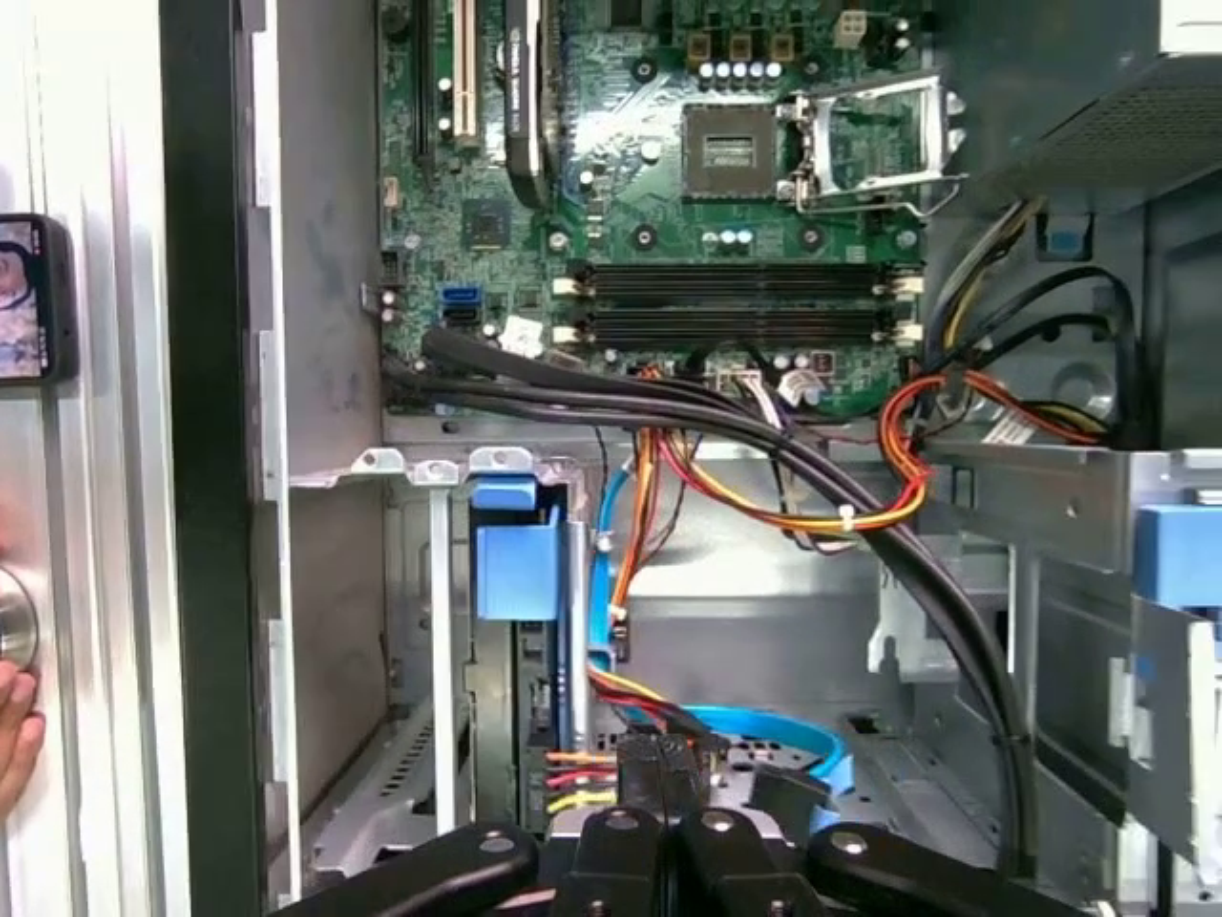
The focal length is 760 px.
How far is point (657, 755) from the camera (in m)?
0.15
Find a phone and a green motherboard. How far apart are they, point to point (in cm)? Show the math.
Phone: pixel (35, 247), depth: about 35.0 cm
Green motherboard: pixel (659, 81), depth: about 33.8 cm
Gap in the image plane: about 30.0 cm
Depth gap = 35.0 - 33.8 = 1.2 cm
Straight-line distance = sqrt(gap in the image plane^2 + depth gap^2) = sqrt(30.0^2 + 1.2^2) = 30.0 cm
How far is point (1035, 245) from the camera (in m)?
0.35
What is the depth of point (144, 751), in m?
0.38
